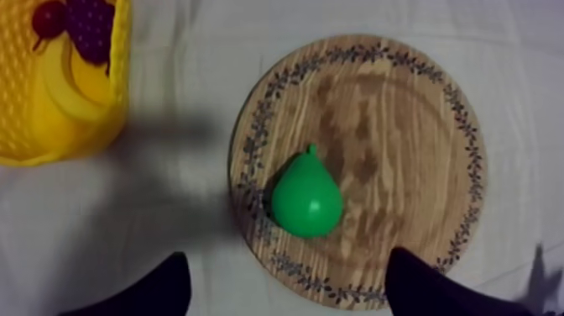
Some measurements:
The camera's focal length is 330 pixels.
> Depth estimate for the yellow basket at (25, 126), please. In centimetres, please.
30.7 centimetres.
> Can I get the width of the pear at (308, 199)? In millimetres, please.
75 millimetres.
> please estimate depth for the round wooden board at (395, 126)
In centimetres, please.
38.6 centimetres.
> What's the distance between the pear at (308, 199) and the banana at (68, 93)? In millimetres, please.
301 millimetres.
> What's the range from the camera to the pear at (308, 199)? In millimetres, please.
320 millimetres.
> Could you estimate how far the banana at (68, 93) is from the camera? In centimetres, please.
31.6 centimetres.
